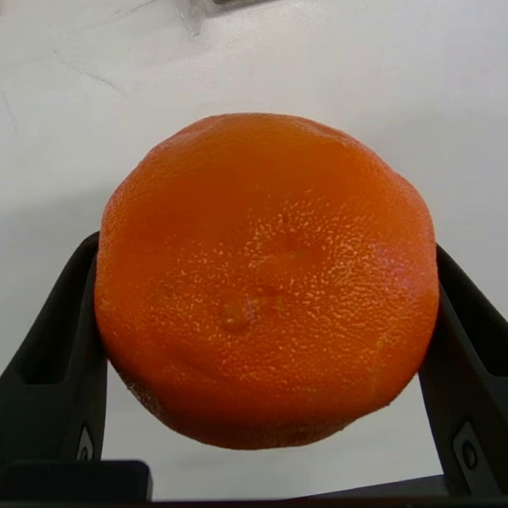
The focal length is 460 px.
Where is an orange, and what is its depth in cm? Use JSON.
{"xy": [266, 272], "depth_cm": 7.2}
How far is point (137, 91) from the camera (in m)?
0.195
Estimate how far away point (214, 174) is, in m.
0.078
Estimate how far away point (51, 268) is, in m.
0.220
